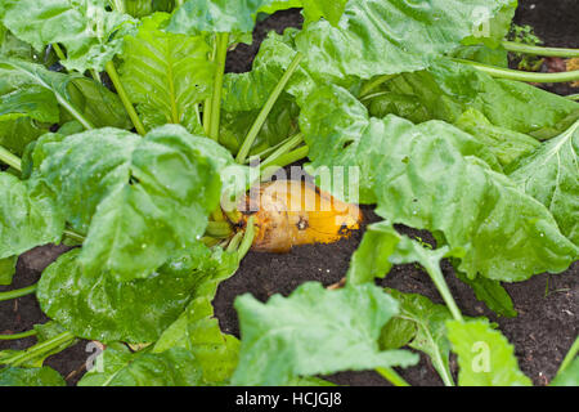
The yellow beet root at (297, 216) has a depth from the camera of 36.6 in.
